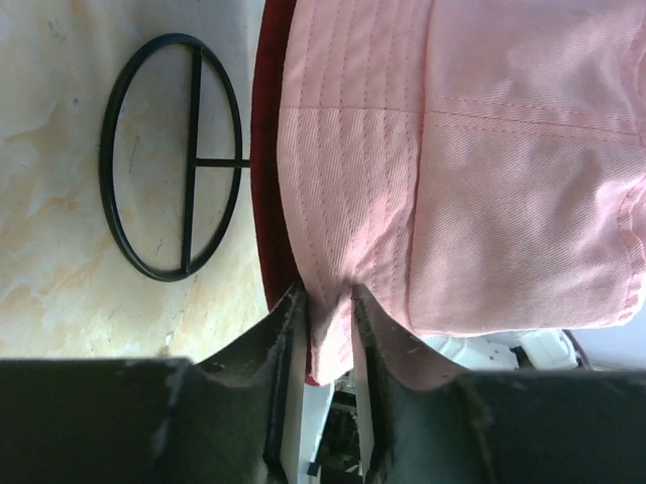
depth from camera for the point at (153,319)
Report lengths in mm. No need to be exact. Don't use digits.

two hundred thirty-two millimetres

Distance of the point at (420,279) from the lens? Report lengths in mm. No need to be exact. Don't use digits.

one hundred fifty-two millimetres

Is it the case that the point at (348,104) is closer to the camera than the point at (200,355)? Yes or no?

yes

the depth at the point at (346,51)? Report lengths in mm. No need to be exact. Don't use digits.

one hundred thirty-three millimetres

